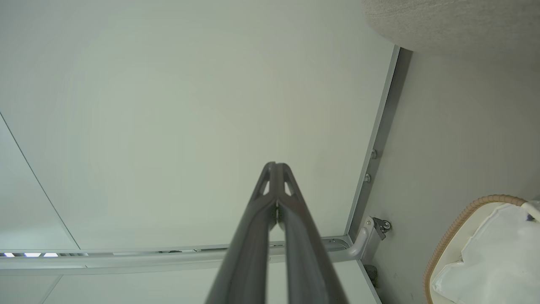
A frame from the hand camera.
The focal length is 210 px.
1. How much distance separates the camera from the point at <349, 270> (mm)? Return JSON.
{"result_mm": 770}
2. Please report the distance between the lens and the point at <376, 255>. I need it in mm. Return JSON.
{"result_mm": 821}
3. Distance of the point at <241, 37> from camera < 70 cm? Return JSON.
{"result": true}
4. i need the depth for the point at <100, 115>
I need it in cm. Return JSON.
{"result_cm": 58.9}
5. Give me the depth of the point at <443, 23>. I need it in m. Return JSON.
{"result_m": 0.191}
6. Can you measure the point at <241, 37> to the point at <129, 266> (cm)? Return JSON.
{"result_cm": 86.3}
